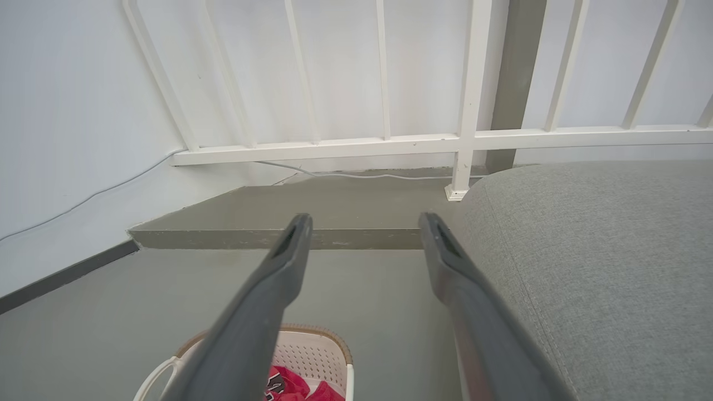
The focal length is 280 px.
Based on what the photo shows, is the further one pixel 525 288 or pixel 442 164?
pixel 442 164

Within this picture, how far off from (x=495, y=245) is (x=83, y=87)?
0.957 metres

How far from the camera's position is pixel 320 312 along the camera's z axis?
0.609 meters

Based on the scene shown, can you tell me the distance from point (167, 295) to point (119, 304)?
0.129 metres

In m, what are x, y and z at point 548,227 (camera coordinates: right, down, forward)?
(0.205, 0.030, 0.286)

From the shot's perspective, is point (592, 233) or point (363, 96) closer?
point (592, 233)

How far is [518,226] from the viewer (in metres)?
0.308

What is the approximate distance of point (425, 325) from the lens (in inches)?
21.78

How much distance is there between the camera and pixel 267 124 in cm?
96.8

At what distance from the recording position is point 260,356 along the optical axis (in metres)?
0.066

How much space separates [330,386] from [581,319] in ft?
1.363

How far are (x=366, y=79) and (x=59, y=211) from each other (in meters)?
0.960

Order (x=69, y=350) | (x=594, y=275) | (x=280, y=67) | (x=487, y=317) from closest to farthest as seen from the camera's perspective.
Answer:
1. (x=487, y=317)
2. (x=594, y=275)
3. (x=69, y=350)
4. (x=280, y=67)

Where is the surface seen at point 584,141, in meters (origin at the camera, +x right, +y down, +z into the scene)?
(0.559, -0.143, 0.654)

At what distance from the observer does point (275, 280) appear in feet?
0.251

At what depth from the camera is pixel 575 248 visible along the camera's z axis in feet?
0.834

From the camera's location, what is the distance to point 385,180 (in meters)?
0.916

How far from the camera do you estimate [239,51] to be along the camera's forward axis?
0.824 meters

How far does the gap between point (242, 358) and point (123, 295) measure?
0.914 m

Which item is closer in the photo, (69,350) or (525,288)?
(525,288)

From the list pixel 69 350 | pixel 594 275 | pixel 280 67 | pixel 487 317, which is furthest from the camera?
pixel 280 67

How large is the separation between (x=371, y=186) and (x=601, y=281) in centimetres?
70.2

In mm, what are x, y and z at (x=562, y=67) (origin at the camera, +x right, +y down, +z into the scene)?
(463, -295, 593)
